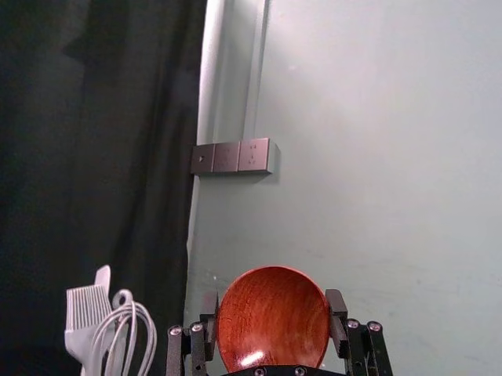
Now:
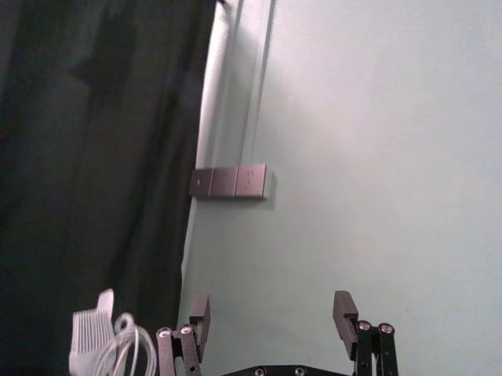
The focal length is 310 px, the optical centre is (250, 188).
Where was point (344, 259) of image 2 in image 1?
[352, 232]
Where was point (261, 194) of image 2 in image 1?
[265, 169]
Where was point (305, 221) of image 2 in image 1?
[311, 194]
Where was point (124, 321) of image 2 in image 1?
[123, 297]
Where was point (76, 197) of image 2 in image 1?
[75, 177]
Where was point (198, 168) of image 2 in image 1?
[199, 143]
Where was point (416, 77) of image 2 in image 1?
[427, 37]
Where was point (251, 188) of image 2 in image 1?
[254, 163]
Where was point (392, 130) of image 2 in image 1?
[401, 95]
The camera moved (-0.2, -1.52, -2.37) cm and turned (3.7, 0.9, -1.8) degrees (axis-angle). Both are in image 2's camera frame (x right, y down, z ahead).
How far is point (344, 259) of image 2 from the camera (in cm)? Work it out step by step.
Same point in image 1: (352, 232)
Lens distortion: small
Corrected for the turn = (352, 232) rotated by (-3.7, -0.9, 1.8) degrees = (346, 256)
Shift in y = 256 − 259 = -3 px, too small to triangulate
Depth ≈ 70.2 cm
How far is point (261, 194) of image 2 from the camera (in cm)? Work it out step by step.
Same point in image 1: (265, 169)
Lens distortion: small
Corrected for the turn = (265, 169) rotated by (-3.7, -0.9, 1.8) degrees = (260, 189)
Shift in y = 189 − 194 = -5 px, too small to triangulate
Depth ≈ 81.0 cm
